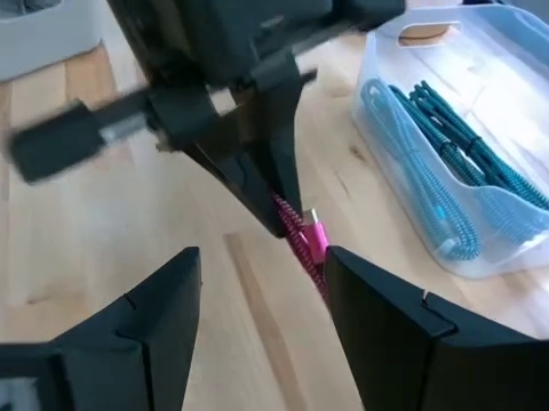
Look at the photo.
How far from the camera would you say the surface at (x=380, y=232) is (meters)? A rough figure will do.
0.27
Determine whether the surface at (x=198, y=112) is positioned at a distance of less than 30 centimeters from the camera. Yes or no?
yes
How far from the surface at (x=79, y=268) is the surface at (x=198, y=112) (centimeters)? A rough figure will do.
14
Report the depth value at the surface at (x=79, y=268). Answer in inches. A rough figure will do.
8
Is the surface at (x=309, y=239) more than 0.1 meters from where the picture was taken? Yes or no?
yes
